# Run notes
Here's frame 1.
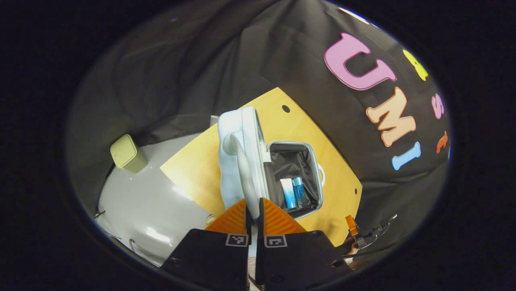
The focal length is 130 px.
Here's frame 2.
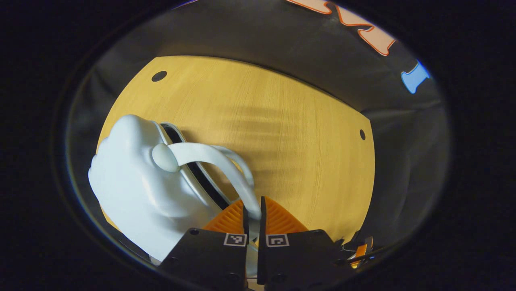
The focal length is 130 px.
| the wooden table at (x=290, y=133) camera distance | 14.3 in. |
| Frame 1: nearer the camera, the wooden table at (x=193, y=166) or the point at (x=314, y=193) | The wooden table at (x=193, y=166). |
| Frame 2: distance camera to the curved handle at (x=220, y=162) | 4.6 in. |
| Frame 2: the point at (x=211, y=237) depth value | 2.4 in. |
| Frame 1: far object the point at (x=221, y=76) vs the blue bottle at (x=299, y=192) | The point at (x=221, y=76). |
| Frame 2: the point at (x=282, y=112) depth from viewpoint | 14.6 in. |
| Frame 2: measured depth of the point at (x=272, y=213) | 4.2 in. |
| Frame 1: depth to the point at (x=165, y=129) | 32.4 in. |
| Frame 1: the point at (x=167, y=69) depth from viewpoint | 14.4 in. |
